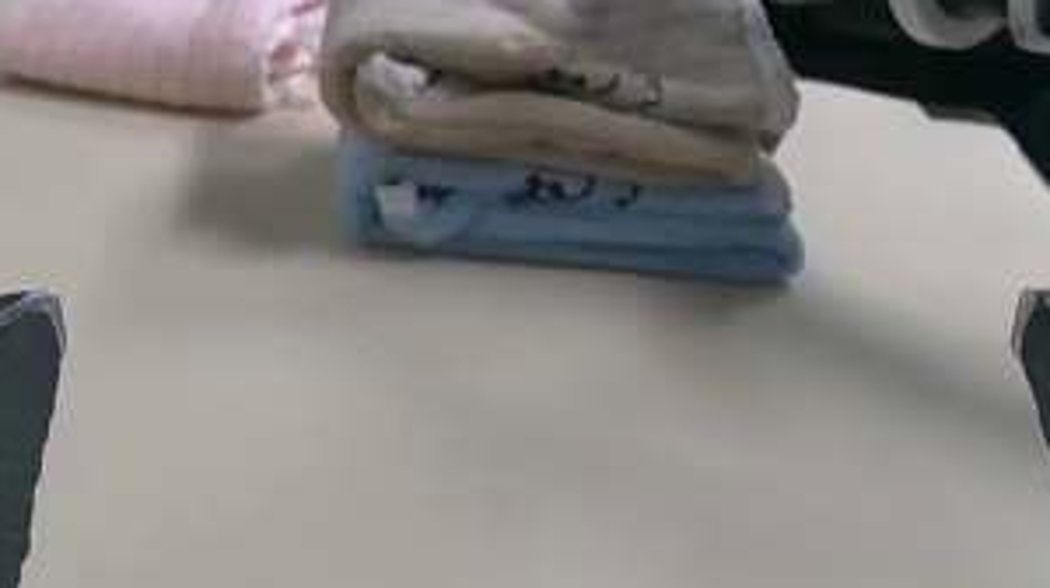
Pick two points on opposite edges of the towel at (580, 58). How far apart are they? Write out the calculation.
Actual size ~ 15.2 cm
Edge pixels: (332, 27), (794, 86)
Size in the image = sqrt((794 - 332)**2 + (86 - 27)**2) = 466 px
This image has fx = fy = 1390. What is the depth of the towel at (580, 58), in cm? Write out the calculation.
Distance = focal length * actual size / size in the image = 1390 * 15.2 / 466 = 45.3 cm
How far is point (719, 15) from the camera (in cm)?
47.8
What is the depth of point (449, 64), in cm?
44.7
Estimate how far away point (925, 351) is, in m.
0.42
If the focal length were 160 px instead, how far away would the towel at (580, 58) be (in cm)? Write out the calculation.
Distance = focal length * actual size / size in the image = 160 * 15.2 / 466 = 5.2 cm
